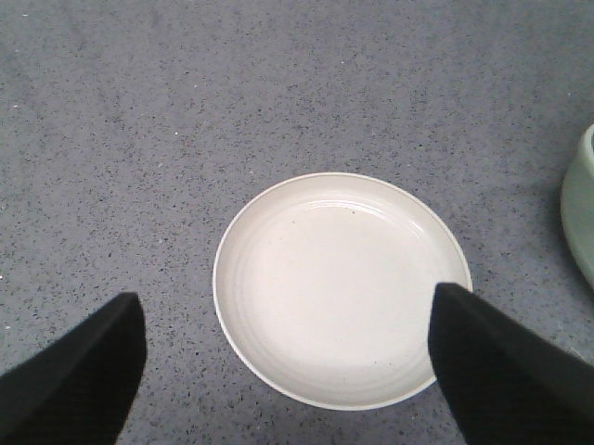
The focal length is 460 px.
[request] Give me the fingertip distance to the white plate.
[reply] 0.262 m
